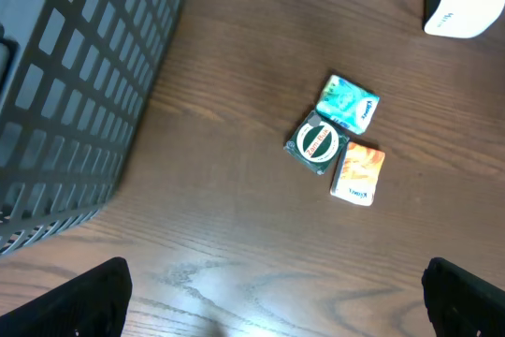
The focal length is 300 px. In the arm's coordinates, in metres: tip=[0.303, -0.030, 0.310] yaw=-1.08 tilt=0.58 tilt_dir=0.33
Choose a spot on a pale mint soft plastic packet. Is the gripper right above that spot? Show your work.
Pale mint soft plastic packet: pixel (348, 104)
Spot straight below the gripper: (249, 219)
Error right in the picture: about 0.127 m
Error up in the picture: about 0.152 m
Picture right, in the arm's axes = (cos(yaw), sin(yaw)) = (cos(-1.08), sin(-1.08)) = (0.471, -0.882)
Picture up, in the arm's axes = (-sin(yaw), cos(yaw)) = (0.882, 0.471)
Move = error right * picture right + error up * picture up = 0.127 * (0.471, -0.882) + 0.152 * (0.882, 0.471) = (0.194, -0.040) m
New position = tip + move = (0.303, -0.030) + (0.194, -0.040) = (0.497, -0.070) m
Distance to move = sqrt(0.194^2 + (-0.040)^2) = 0.198 m
Lined up (within 0.02 m)? 0.198 >= 0.02, so no
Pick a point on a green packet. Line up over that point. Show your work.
Green packet: pixel (316, 143)
Spot straight below the gripper: (249, 219)
Error right in the picture: about 0.085 m
Error up in the picture: about 0.101 m
Picture right, in the arm's axes = (cos(yaw), sin(yaw)) = (cos(-1.08), sin(-1.08)) = (0.471, -0.882)
Picture up, in the arm's axes = (-sin(yaw), cos(yaw)) = (0.882, 0.471)
Move = error right * picture right + error up * picture up = 0.085 * (0.471, -0.882) + 0.101 * (0.882, 0.471) = (0.129, -0.027) m
New position = tip + move = (0.303, -0.030) + (0.129, -0.027) = (0.432, -0.057) m
Distance to move = sqrt(0.129^2 + (-0.027)^2) = 0.132 m
Lined up to begin with (within 0.02 m)? 0.132 >= 0.02, so no
